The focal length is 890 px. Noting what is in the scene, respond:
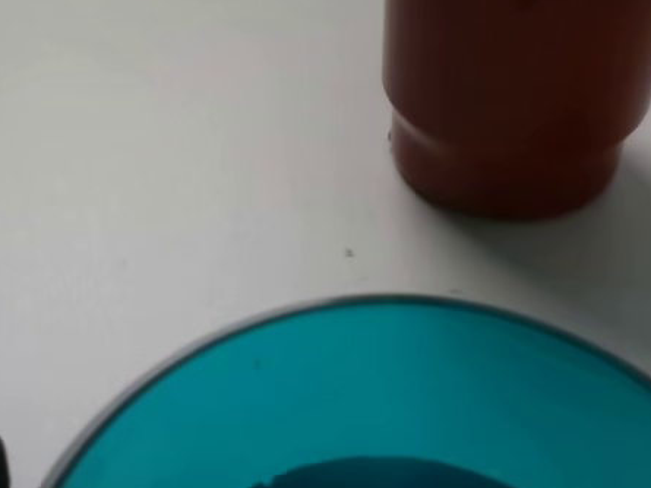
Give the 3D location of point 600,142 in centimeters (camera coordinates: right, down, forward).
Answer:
(7.6, -2.8, 24.6)

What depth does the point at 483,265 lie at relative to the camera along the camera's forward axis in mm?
254

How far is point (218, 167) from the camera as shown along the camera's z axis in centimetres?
28.7

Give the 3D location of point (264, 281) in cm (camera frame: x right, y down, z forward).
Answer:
(-1.7, 1.1, 25.2)

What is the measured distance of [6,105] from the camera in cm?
31.3

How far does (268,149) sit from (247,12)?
0.281ft

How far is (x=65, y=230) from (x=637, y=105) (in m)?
0.17

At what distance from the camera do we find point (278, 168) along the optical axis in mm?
286

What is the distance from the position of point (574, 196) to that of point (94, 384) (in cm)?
14.6

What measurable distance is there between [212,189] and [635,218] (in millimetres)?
128

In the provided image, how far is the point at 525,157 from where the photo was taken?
0.25m

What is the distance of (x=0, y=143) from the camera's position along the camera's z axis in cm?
29.9

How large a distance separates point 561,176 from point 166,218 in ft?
0.39

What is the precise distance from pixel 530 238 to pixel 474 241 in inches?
0.64

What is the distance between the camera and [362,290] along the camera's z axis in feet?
0.82

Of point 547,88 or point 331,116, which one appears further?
point 331,116

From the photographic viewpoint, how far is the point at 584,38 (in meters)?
0.22

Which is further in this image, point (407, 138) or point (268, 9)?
point (268, 9)

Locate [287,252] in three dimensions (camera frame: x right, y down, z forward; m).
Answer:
(-0.011, 0.002, 0.260)

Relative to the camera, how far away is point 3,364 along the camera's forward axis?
0.23m
